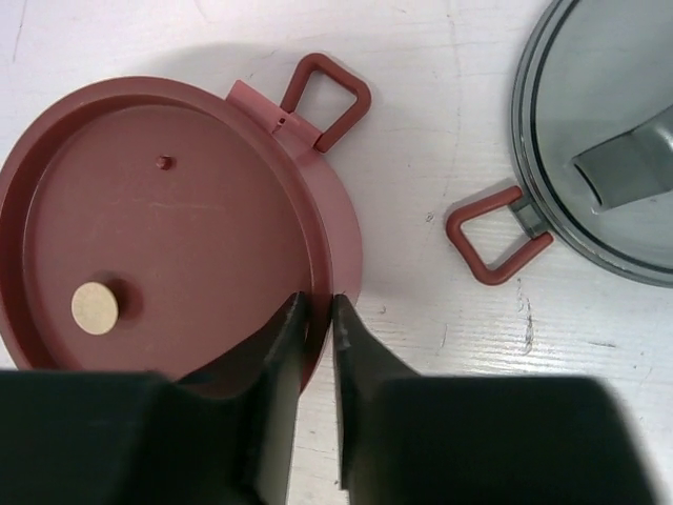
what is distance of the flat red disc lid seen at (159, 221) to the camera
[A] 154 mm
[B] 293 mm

[A] 154 mm

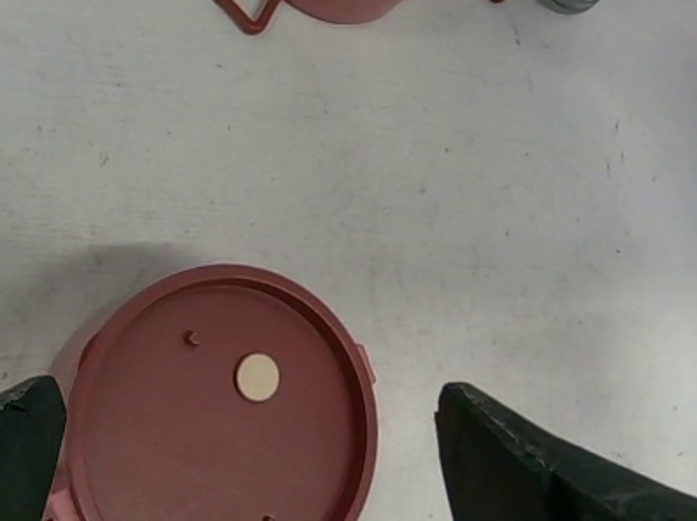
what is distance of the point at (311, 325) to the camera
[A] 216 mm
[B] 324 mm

[B] 324 mm

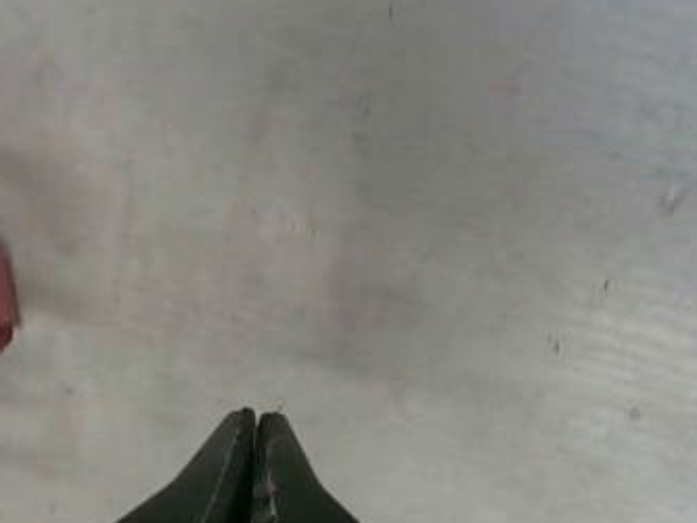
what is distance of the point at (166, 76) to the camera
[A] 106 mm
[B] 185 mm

[B] 185 mm

